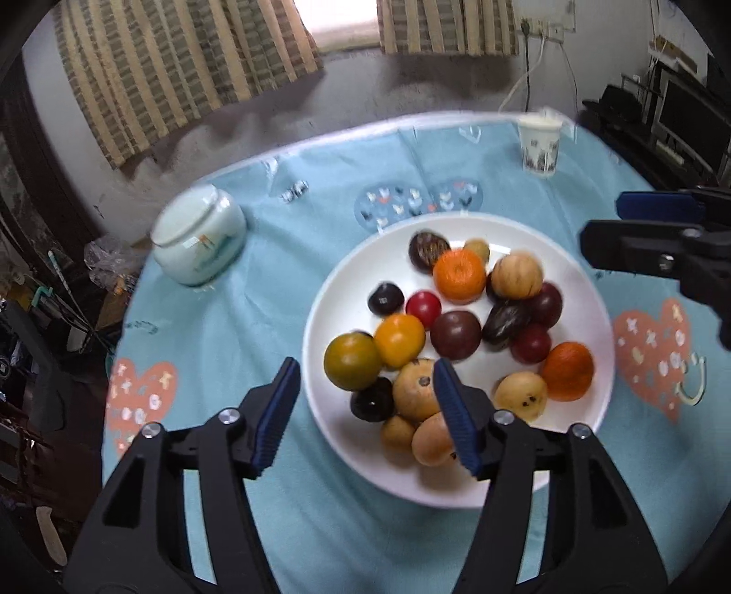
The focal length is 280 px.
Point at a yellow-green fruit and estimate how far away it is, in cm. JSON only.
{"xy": [354, 363], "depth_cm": 16.0}
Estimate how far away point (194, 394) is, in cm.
23.2
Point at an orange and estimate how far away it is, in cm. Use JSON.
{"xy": [567, 372], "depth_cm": 15.0}
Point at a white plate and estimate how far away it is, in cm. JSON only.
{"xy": [338, 310], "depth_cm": 24.4}
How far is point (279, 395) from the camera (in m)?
0.091
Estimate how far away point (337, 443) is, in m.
0.167
